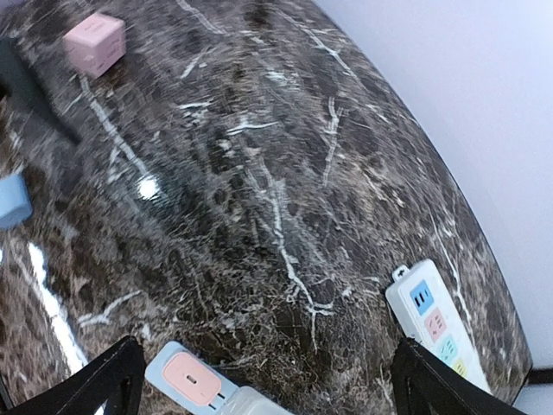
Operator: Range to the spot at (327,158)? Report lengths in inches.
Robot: 15.2 inches
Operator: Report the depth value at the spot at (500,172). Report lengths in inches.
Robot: 16.0 inches
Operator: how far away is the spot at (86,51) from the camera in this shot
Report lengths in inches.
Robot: 11.4 inches
